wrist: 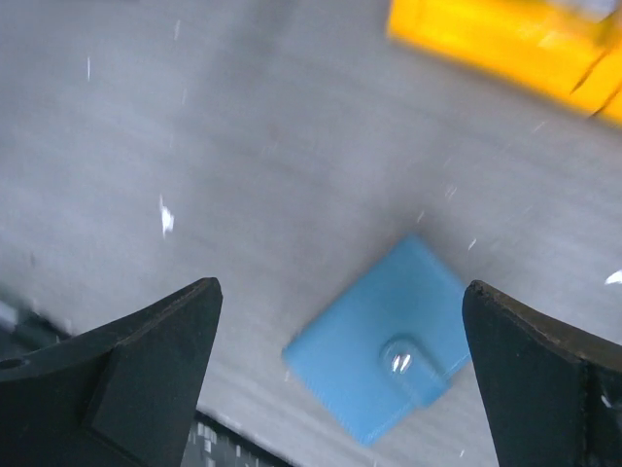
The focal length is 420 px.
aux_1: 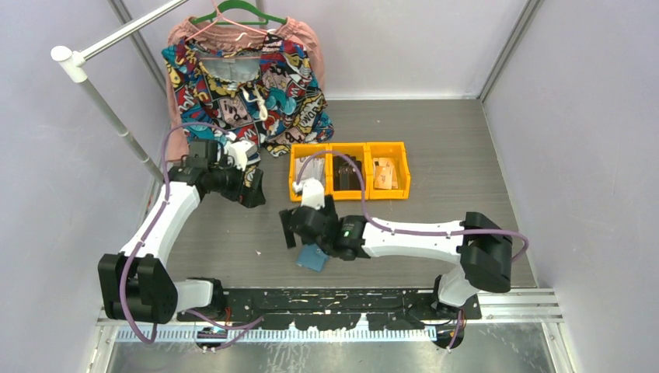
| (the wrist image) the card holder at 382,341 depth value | 0.235 metres |
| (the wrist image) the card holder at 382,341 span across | 0.104 metres |
